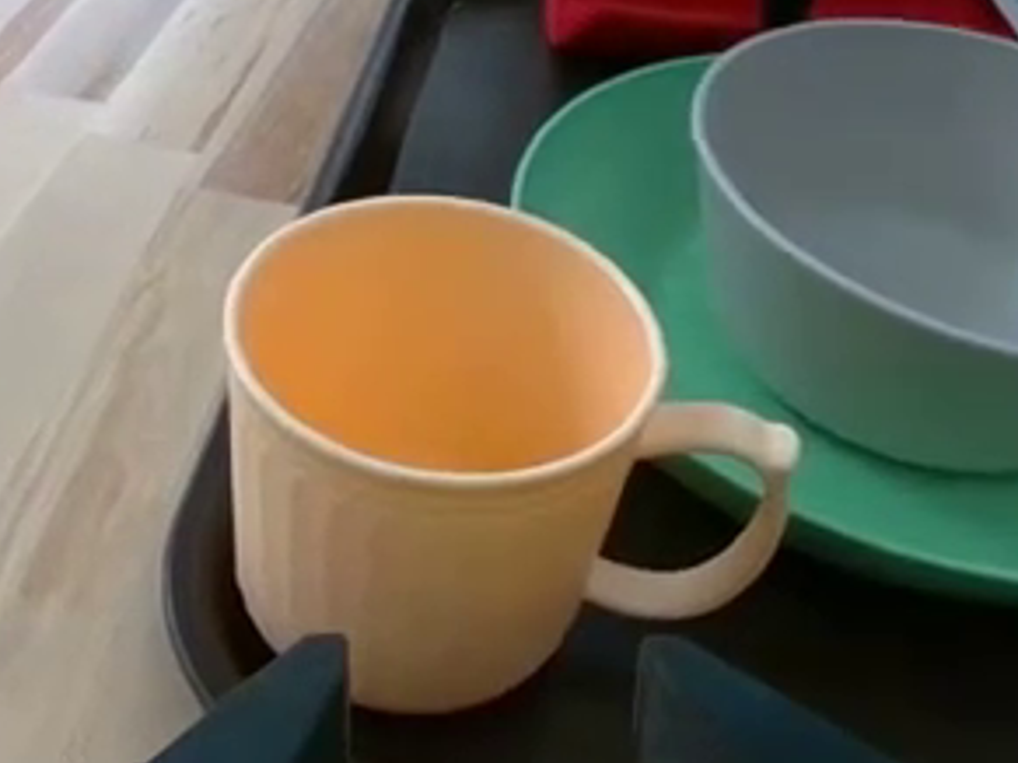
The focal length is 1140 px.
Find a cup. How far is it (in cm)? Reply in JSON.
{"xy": [449, 418], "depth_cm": 28.0}
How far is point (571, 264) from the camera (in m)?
0.24
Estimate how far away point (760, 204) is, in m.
0.38
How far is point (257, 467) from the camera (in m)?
0.21
